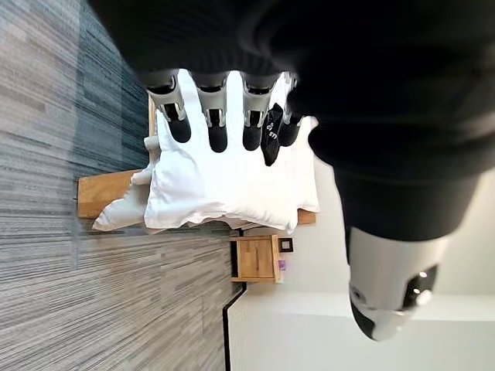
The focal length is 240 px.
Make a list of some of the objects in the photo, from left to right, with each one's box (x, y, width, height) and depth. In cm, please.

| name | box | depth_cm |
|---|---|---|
| wooden bed frame | [77, 98, 239, 127] | 71.9 |
| white pillow | [145, 70, 172, 162] | 59.8 |
| wooden nightstand | [231, 235, 51, 48] | 165.4 |
| small dark frame | [278, 237, 15, 16] | 181.7 |

